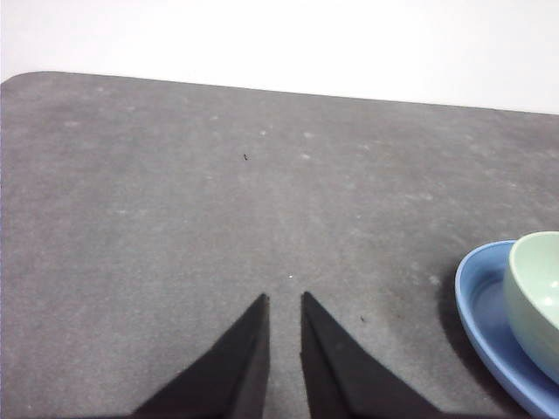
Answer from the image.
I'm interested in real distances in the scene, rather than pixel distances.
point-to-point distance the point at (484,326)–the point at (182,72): 0.59 m
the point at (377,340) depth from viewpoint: 0.27 m
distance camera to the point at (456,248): 0.37 m
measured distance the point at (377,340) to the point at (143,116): 0.43 m
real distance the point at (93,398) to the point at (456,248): 0.31 m
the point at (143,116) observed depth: 0.53 m
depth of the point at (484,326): 0.29 m
